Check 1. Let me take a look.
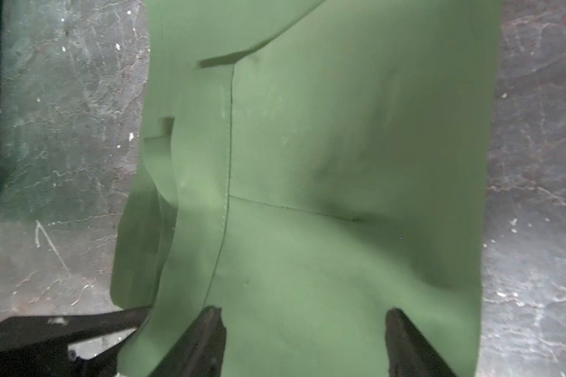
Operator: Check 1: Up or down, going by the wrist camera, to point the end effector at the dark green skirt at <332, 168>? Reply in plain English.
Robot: Camera frame says up.
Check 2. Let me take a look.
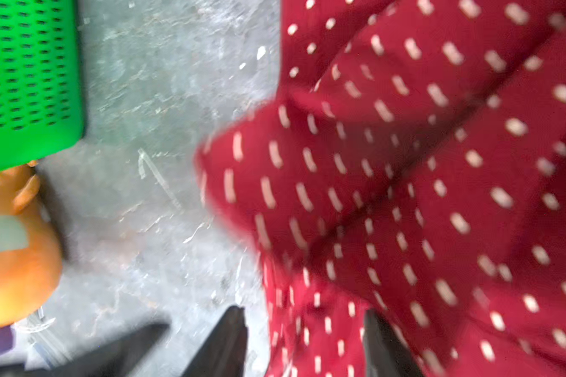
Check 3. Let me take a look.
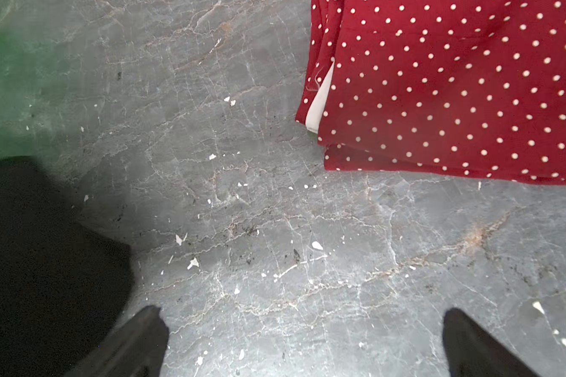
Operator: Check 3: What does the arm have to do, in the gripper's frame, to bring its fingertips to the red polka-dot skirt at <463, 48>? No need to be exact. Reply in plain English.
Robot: 10 cm right, 6 cm up and 14 cm forward in the gripper frame.
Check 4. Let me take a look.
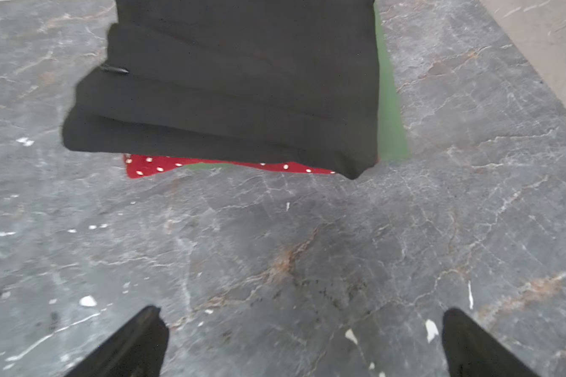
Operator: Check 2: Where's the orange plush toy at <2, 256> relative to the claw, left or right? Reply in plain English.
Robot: Left, as far as I can tell.
